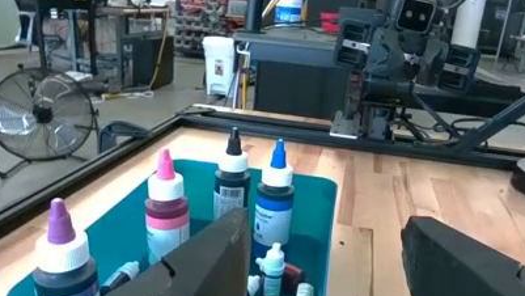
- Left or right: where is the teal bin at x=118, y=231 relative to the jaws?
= left
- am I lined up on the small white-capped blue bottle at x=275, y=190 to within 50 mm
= Nope
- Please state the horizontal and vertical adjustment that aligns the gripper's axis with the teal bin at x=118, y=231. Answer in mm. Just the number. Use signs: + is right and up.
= [-163, -134]
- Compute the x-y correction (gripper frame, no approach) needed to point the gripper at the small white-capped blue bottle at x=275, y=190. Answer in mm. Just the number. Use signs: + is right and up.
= [-26, -108]
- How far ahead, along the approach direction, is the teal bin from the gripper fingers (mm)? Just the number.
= 228
